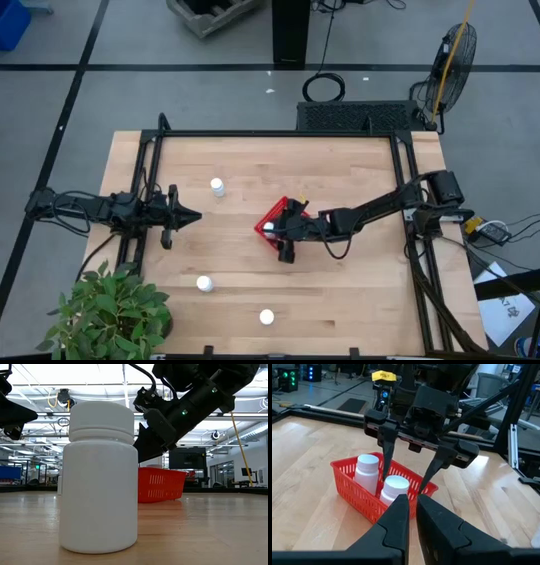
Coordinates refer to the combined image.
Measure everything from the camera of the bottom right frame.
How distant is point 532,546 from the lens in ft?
1.204

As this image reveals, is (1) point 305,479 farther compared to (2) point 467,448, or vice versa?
(1) point 305,479

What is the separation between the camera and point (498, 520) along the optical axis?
410 mm

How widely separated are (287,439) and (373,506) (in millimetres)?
355

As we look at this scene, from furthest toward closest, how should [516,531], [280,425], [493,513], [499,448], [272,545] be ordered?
[499,448] → [280,425] → [493,513] → [516,531] → [272,545]

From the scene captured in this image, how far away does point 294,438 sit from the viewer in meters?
0.549

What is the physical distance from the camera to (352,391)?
4.048 m

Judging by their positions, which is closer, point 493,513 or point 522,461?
point 493,513

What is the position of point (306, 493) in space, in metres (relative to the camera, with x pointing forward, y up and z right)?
(0.364, -0.050, -0.170)

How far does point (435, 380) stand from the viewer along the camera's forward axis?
0.332 metres

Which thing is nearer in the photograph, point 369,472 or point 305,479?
point 369,472

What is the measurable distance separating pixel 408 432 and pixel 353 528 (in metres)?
0.168

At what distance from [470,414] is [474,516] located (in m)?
0.408

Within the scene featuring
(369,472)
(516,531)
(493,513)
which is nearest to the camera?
(369,472)

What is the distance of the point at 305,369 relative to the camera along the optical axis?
419.3 centimetres

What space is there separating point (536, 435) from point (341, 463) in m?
3.835

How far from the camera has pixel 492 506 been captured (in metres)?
0.452

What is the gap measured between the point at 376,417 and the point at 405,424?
0.047 metres

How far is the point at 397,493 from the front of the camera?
31.7 centimetres

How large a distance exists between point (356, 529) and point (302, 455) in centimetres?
25.7

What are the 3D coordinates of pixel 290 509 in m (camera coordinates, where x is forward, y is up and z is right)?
(0.323, -0.068, -0.175)

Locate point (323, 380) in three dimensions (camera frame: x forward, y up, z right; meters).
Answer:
(4.734, 1.856, -1.830)

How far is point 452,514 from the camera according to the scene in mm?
82
